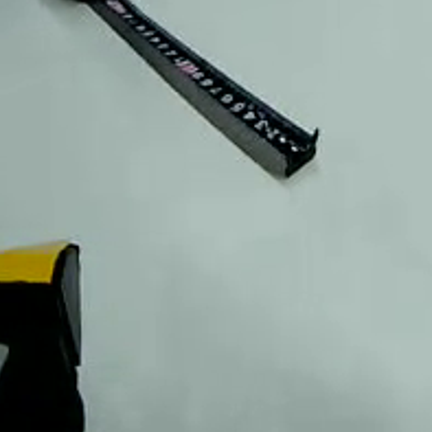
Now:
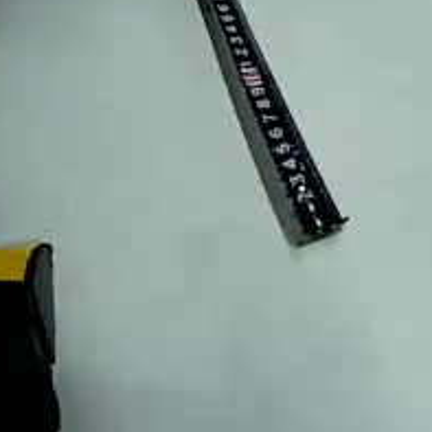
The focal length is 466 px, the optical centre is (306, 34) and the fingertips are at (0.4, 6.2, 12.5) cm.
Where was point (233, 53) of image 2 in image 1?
[165, 56]
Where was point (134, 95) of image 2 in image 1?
[90, 115]
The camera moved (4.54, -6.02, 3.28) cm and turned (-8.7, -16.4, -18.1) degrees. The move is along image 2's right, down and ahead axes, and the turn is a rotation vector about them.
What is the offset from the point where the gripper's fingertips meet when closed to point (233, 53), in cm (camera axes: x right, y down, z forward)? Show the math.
In image 1: (165, 56)
Lens distortion: small
Corrected for the turn = (165, 56) rotated by (8.7, 16.4, 18.1) degrees = (311, -37)
Disparity in y = -37 - 53 = -90 px
Pixels from centre = -37 - 34 = -71 px
Depth = (focal length × move down - pixels from centre × move ahead) / disparity = (466 × (-6.02) - (-71) × 3.28) / (-90) = (-2805.32 - (-232.88)) / (-90) = -2572.44 / (-90) = 28.6 cm
Right of the camera = (x - centre x) × depth / focal length = (233 - 306) × 28.6 / 466 = -4.5 cm
Down from the camera = (y - centre y) × depth / focal length = (53 - 34) × 28.6 / 466 = 1.2 cm
From the fingertips = (right, down, depth) - fingertips = (-4.5, 1.2, 28.6) - (0.4, 6.2, 12.5) = (-4.9, -5.0, 16.1) cm
Between the fingers? no
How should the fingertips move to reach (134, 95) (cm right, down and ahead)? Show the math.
In image 1: (90, 115)
Lens distortion: too large to triangulate
Depth ≈ 26.6 cm
Right of the camera ≈ -10.4 cm
Down from the camera ≈ 3.7 cm
From the fingertips = (right, down, depth) - fingertips = (-10.4, 3.7, 26.6) - (0.4, 6.2, 12.5) = (-10.8, -2.5, 14.1) cm
Between the fingers? no
